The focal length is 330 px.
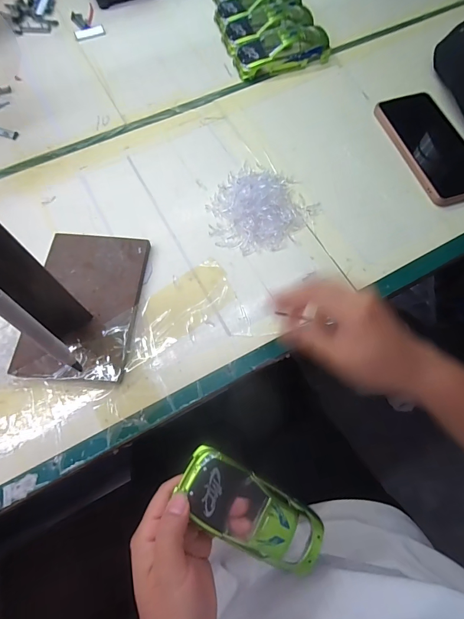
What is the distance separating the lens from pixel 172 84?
449 millimetres

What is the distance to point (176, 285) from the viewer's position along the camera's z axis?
13.48 inches

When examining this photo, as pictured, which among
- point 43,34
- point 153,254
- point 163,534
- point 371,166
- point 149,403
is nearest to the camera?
point 163,534

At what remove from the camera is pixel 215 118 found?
1.392 feet

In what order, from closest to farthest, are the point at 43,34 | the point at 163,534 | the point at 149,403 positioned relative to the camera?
the point at 163,534 < the point at 149,403 < the point at 43,34

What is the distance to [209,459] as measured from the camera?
0.259m

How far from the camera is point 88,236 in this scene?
1.149 feet

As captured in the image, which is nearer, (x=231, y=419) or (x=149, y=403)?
(x=149, y=403)

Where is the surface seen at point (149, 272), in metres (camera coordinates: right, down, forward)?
(-0.086, -0.039, 0.348)

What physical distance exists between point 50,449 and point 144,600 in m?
0.139

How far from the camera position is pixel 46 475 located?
279 millimetres

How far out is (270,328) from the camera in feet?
1.054

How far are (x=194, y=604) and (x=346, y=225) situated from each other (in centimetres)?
35.6

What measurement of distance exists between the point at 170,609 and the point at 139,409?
141 mm

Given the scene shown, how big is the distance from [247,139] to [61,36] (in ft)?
1.068

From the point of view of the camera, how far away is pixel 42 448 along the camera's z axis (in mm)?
285

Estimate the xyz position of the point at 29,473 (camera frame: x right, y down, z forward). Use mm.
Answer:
(-170, 137, 279)

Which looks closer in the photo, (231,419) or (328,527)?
(328,527)

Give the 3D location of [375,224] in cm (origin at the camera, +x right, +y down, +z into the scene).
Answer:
(16.0, -9.5, 37.1)

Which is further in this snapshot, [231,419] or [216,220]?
[231,419]

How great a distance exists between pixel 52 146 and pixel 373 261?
1.320 ft

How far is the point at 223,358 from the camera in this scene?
12.41 inches

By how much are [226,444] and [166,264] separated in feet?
1.024
